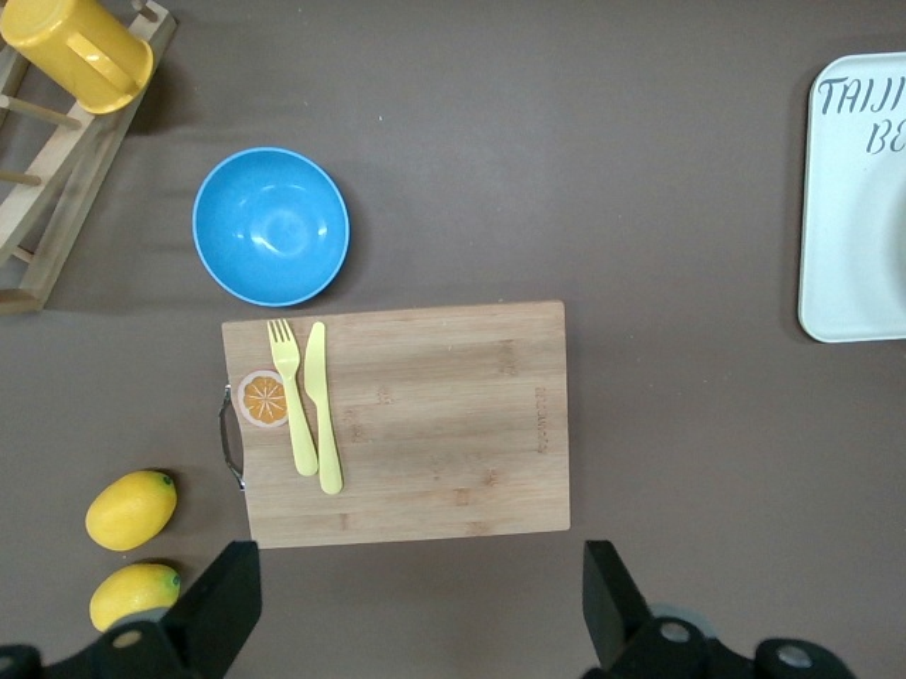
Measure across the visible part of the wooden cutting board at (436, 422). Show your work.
Actual span ≈ 32.2 cm
Edges: (242, 434), (567, 415)
Span in pixels = √((567 − 242)² + (434 − 415)²) = 326 px
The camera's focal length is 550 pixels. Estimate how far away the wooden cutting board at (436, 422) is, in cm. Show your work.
Distance = focal length × actual span ÷ span in pixels = 550 × 32.2 ÷ 326 = 54.3 cm
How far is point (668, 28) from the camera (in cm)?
49.7
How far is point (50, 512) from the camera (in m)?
0.57
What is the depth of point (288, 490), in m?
0.55
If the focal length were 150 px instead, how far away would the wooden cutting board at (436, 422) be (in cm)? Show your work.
Distance = focal length × actual span ÷ span in pixels = 150 × 32.2 ÷ 326 = 14.8 cm
